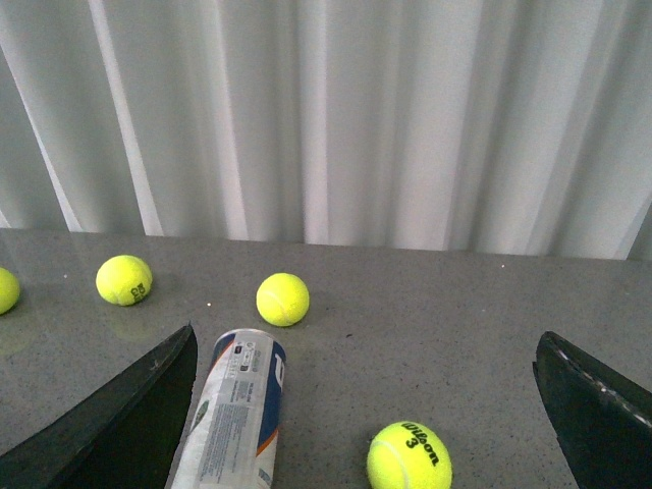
Which way should I jog the tool to line it up with the can, left or right?
left
In the wrist camera, up or down from the end effector centerline, how far is the can? (Unit: cm) Roughly is fine. Number only. Positive means down.
22
how far do I still have to push forward to be even with the can
(Unit: cm) Roughly is fine. Number only.
14
